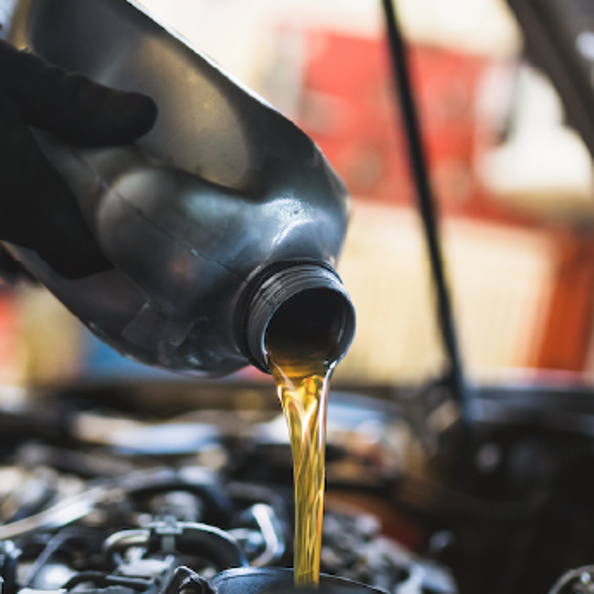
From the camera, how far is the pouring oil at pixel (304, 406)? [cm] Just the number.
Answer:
69.0
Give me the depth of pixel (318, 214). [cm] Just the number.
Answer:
66.3
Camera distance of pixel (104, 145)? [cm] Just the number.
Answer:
65.1
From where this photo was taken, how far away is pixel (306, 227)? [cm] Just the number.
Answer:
65.3
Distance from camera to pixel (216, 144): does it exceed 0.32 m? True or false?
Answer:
True.
